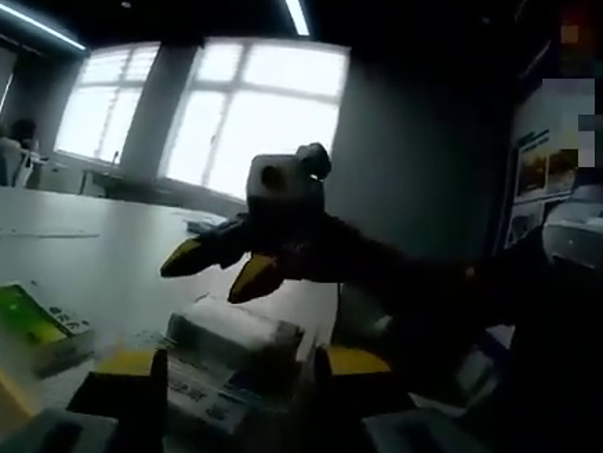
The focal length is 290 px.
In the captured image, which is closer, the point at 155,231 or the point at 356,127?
the point at 155,231

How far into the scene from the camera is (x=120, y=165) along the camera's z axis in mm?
2527

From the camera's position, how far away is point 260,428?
203 mm

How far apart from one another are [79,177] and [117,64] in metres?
1.515

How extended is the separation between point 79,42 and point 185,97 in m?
2.158

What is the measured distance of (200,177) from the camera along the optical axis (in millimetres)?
2491

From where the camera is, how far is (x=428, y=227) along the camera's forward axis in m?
2.205

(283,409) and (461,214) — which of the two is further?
(461,214)

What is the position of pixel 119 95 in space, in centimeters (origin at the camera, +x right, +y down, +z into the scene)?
(-203.2, -151.5, 261.3)

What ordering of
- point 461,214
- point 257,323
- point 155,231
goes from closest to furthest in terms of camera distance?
1. point 257,323
2. point 155,231
3. point 461,214

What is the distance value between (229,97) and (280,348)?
266.8 centimetres

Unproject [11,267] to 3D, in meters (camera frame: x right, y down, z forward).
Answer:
(-0.402, 0.065, 0.255)

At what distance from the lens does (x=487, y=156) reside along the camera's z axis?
84.90 inches

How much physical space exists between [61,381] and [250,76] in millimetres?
2812

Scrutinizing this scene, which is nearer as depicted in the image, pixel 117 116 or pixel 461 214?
pixel 461 214

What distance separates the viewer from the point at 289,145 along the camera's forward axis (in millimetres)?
2405

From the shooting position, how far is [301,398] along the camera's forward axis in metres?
0.267

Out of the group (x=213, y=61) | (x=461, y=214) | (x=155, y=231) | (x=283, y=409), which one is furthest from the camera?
(x=213, y=61)

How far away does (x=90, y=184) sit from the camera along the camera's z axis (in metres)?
2.386

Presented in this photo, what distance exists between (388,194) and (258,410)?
2219 mm

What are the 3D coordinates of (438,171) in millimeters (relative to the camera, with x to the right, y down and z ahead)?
(1157, -433, 2216)

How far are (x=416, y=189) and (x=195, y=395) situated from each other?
7.624ft

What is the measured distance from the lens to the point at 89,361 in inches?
7.57
